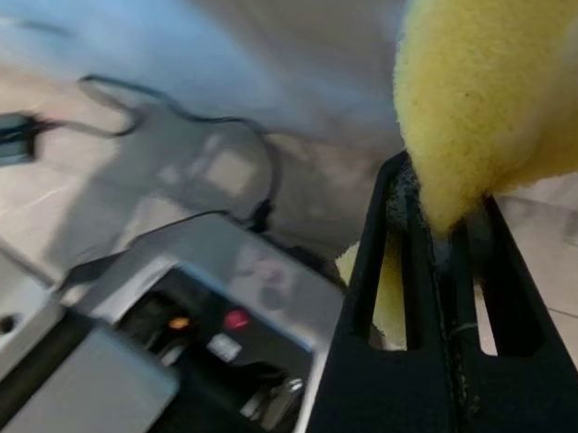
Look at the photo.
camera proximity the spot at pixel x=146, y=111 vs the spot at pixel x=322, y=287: the spot at pixel x=322, y=287
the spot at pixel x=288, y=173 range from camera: 1250 mm
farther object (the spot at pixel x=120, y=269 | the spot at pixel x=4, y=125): the spot at pixel x=4, y=125
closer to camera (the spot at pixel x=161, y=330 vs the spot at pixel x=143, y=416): the spot at pixel x=143, y=416
